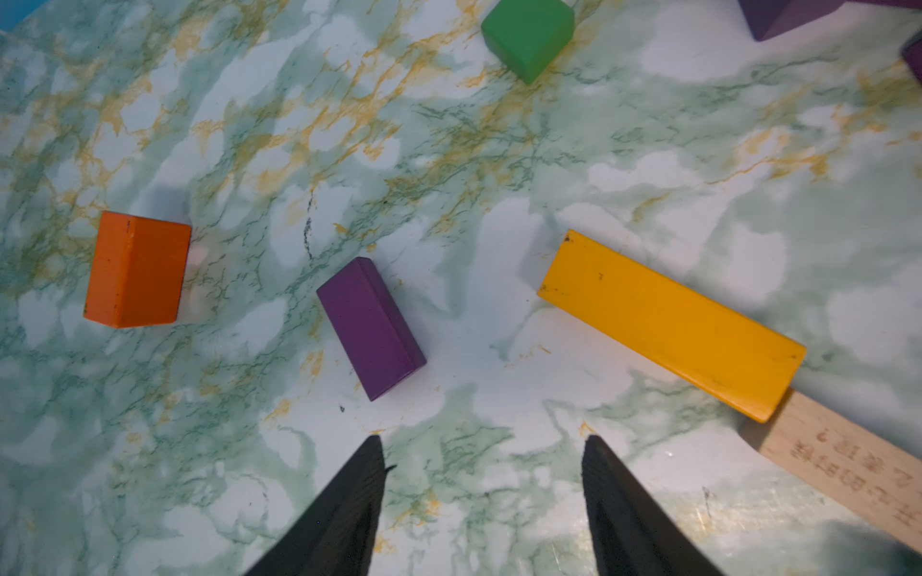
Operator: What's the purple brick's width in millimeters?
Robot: About 32 millimeters
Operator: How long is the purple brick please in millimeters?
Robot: About 59 millimeters
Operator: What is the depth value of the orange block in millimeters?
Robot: About 183 millimeters
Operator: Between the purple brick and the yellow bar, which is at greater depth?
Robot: The purple brick
